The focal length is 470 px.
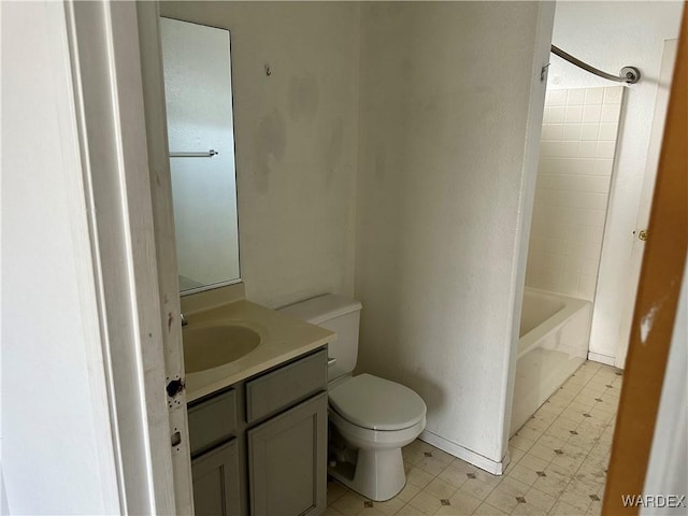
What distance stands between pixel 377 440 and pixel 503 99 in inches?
58.1

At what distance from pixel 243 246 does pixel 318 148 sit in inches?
24.0

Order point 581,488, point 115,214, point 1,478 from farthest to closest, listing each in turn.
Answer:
point 581,488 > point 1,478 > point 115,214

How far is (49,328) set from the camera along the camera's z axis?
2.91 feet

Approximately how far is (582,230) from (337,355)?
2.11m

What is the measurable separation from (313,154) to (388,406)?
119 cm

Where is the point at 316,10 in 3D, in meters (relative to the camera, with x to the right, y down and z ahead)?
(-0.12, -1.10, 2.10)

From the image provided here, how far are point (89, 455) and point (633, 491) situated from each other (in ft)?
2.81

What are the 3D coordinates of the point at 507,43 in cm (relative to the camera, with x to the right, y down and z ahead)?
(65, -85, 186)

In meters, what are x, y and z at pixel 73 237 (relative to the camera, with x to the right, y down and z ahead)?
(-0.42, -0.03, 0.73)

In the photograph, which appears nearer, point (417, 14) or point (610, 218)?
point (417, 14)

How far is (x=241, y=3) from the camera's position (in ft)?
5.92

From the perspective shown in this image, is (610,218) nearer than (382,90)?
No

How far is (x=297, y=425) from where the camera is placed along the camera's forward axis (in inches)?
65.9

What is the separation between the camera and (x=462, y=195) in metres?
2.10

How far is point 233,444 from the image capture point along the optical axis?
57.6 inches

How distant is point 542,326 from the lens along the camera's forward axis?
110 inches

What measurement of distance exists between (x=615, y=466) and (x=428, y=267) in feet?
6.00

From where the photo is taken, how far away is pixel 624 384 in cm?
46

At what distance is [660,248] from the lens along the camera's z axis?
0.41 meters

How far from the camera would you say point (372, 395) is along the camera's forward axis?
2.11 meters

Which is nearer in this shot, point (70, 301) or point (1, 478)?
point (70, 301)

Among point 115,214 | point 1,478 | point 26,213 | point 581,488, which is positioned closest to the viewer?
point 115,214
